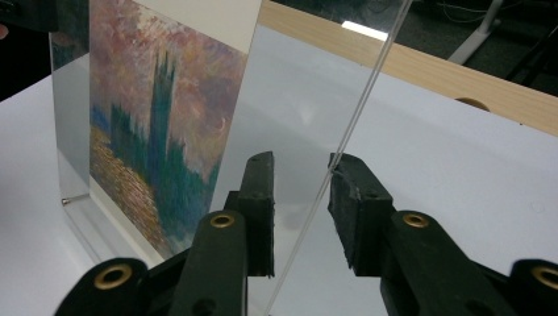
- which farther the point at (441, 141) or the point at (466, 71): the point at (466, 71)
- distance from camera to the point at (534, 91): 37.3 centimeters
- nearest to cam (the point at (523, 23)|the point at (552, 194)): the point at (552, 194)
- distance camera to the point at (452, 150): 30.7 centimeters
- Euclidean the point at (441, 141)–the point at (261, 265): 30.3 centimeters
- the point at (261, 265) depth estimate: 8.1 centimeters
